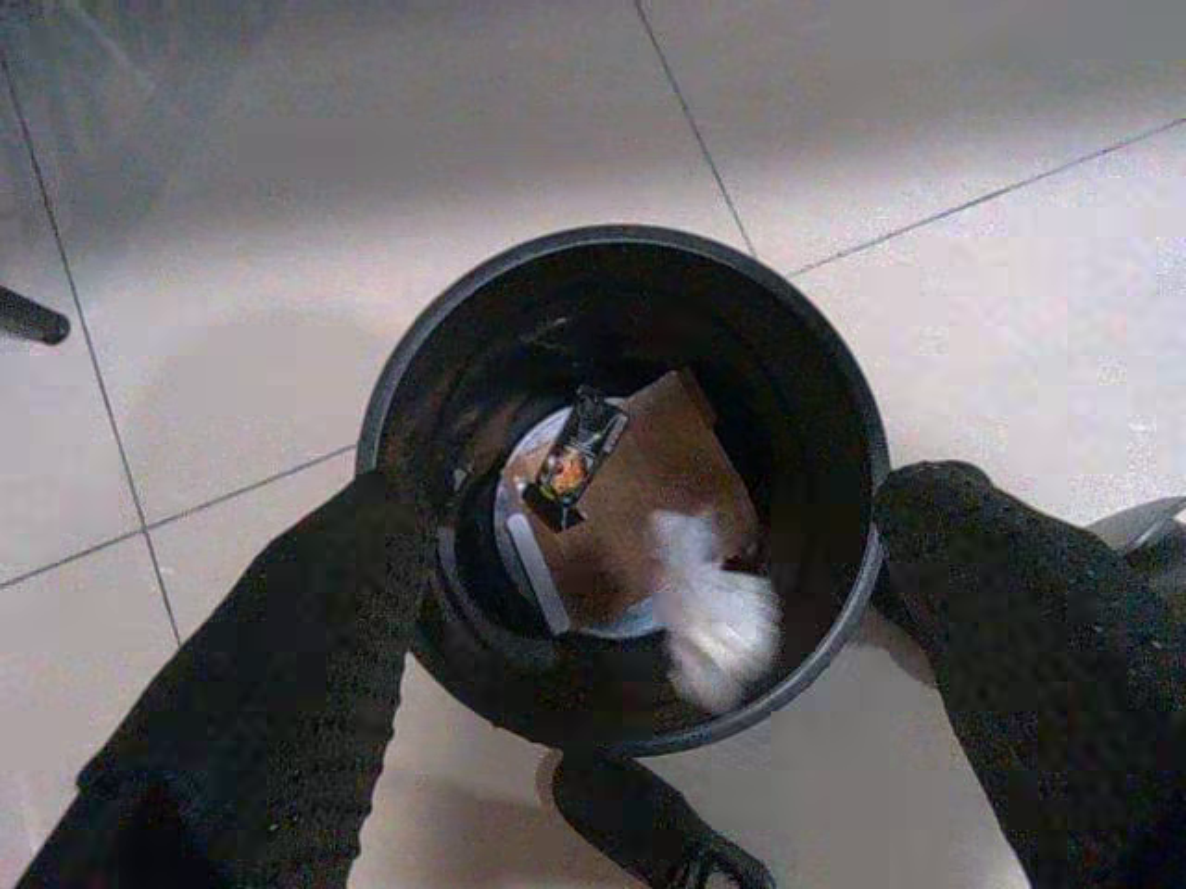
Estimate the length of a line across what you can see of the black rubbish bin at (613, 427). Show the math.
Actual size: about 24.7 cm
Opposite edges: (554, 235), (711, 742)
Apparent size = sqrt((711 - 554)^2 + (742 - 235)^2) = 531 px
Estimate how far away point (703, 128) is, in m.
0.639
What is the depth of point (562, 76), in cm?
64.5
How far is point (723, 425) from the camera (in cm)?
50.7
